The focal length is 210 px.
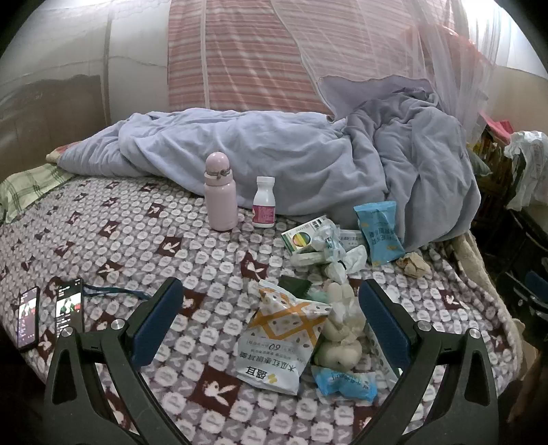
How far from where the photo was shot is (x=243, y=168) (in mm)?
487

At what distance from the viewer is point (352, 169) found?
38.3 centimetres

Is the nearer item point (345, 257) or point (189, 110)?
point (345, 257)

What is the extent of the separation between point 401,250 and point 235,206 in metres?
0.353

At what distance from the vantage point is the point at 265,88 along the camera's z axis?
122.8 cm

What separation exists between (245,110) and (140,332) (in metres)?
1.526

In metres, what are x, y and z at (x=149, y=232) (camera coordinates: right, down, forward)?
(-0.280, 0.019, 0.428)

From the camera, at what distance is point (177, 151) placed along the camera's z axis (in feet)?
1.820

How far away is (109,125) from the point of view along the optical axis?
4.476 ft

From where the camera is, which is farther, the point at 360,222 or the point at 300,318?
the point at 360,222

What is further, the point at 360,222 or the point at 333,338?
the point at 360,222

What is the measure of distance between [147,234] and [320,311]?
1.320 ft

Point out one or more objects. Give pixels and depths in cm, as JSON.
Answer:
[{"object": "rumpled blue quilt", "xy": [308, 157], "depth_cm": 41.3}, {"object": "white pill bottle", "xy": [263, 202], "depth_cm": 44.2}, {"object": "patterned bed blanket", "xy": [136, 246], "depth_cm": 38.4}, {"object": "small blue wrapper", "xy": [344, 380], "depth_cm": 17.7}, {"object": "cream plush bunny", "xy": [340, 328], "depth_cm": 21.5}, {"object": "blue snack bag", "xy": [378, 229], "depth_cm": 35.1}]

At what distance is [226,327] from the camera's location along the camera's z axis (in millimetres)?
262

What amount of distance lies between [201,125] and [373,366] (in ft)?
2.364

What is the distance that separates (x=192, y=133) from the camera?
57.4 cm

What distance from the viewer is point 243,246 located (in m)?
0.398

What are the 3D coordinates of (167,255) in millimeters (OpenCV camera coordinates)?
(-203, 61, 374)
